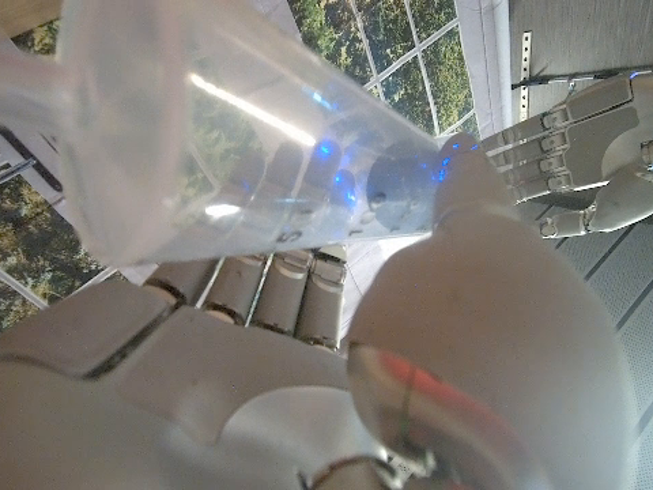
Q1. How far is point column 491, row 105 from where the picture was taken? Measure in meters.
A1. 0.847

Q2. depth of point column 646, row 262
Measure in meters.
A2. 1.561

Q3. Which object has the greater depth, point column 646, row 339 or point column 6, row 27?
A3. point column 646, row 339

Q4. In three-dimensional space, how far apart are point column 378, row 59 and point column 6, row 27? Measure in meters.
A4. 0.580

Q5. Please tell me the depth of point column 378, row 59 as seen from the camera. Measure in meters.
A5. 0.647

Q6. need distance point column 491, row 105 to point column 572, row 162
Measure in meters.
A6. 0.606

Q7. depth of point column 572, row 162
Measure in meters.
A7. 0.332

